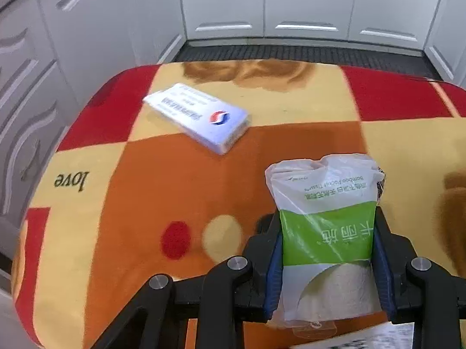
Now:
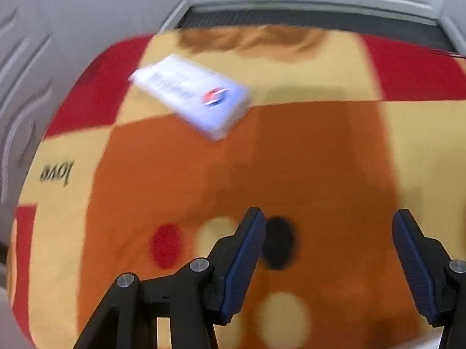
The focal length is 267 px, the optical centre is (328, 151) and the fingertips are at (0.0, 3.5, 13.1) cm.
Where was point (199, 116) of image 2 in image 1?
[205, 134]
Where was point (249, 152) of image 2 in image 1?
[248, 164]
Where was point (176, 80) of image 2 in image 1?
[185, 104]
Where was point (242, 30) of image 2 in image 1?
[238, 64]
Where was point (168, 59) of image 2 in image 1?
[175, 86]
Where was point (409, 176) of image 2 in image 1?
[388, 182]
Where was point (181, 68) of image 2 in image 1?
[188, 95]
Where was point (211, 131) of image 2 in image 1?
[216, 147]
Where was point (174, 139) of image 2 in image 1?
[183, 153]
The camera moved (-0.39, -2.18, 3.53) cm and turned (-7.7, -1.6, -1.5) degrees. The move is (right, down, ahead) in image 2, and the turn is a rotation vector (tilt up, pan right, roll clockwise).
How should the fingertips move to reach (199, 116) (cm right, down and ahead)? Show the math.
In image 1: (205, 134)
Lens distortion: significant, but it mostly cancels in the depth
Corrected for the turn = (205, 134) rotated by (7.7, 1.6, 1.5) degrees = (213, 95)
Disparity in y = 95 - 116 = -21 px
Pixels from centre = 95 - 151 = -56 px
Depth = (focal length * move down - pixels from centre * move ahead) / disparity = (267 * (-2.18) - (-56) * 3.53) / (-21) = (-582.06 - (-197.68)) / (-21) = -384.38 / (-21) = 18.3 cm
Right of the camera ≈ -9.7 cm
Down from the camera ≈ -2.6 cm
From the fingertips = (right, down, depth) - fingertips = (-9.7, -2.6, 18.3) - (0.0, 3.5, 13.1) = (-9.7, -6.1, 5.2) cm
Would the fingertips close on that exact spot? no
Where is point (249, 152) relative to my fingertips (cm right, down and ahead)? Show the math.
In image 1: (248, 164)
Lens distortion: small
Corrected for the turn = (248, 164) rotated by (7.7, 1.6, 1.5) degrees = (256, 126)
Disparity in y = 126 - 152 = -26 px
Pixels from centre = 126 - 151 = -25 px
Depth = (focal length * move down - pixels from centre * move ahead) / disparity = (267 * (-2.18) - (-25) * 3.53) / (-26) = (-582.06 - (-88.25)) / (-26) = -493.81 / (-26) = 19.0 cm
Right of the camera ≈ -5.8 cm
Down from the camera ≈ 0.1 cm
From the fingertips = (right, down, depth) - fingertips = (-5.8, 0.1, 19.0) - (0.0, 3.5, 13.1) = (-5.8, -3.4, 5.9) cm
Would the fingertips close on that exact spot? no
